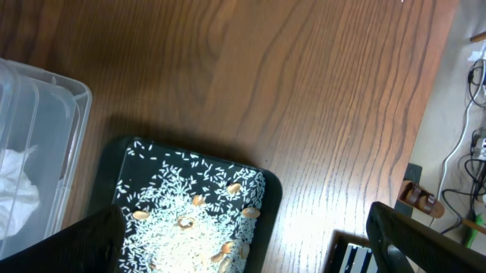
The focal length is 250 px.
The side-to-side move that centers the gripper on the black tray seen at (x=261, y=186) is 2.4 centimetres to the right.
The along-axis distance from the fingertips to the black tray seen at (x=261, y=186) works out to 17.2 centimetres.
